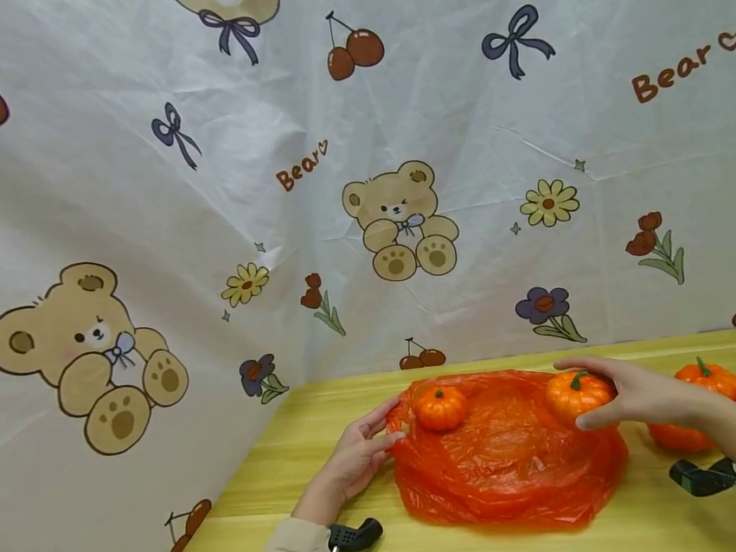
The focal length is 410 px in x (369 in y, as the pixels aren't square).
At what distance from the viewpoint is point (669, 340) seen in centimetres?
64.1

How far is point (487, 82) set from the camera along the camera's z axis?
586 millimetres

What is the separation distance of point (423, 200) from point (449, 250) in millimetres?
107

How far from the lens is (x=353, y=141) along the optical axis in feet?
2.177

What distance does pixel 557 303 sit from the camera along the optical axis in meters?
0.680

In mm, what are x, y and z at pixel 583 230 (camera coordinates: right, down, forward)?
(350, -83, 617)

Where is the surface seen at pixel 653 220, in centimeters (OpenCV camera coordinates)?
(45.4, -9.9, 58.8)

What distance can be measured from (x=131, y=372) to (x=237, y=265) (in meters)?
0.225

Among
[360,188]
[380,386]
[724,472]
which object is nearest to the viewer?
[724,472]

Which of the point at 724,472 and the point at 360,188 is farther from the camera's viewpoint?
the point at 360,188

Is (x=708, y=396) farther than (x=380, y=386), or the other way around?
(x=380, y=386)

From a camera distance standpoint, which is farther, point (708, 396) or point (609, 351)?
point (609, 351)

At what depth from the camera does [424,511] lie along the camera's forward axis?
19.25 inches

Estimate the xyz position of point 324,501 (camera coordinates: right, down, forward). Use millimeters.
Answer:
(-53, 311, 514)

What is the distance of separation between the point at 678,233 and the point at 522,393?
1.265ft

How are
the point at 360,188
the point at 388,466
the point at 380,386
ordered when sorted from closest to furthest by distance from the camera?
the point at 388,466 → the point at 360,188 → the point at 380,386

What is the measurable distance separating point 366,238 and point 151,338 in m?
0.352

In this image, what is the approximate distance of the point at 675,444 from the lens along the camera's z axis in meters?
0.441

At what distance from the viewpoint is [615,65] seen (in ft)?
1.679

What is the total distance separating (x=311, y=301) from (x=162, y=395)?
1.124 ft

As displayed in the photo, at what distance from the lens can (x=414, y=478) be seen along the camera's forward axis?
51.2cm

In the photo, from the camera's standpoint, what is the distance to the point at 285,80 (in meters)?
0.707

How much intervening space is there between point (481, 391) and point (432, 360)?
0.152m
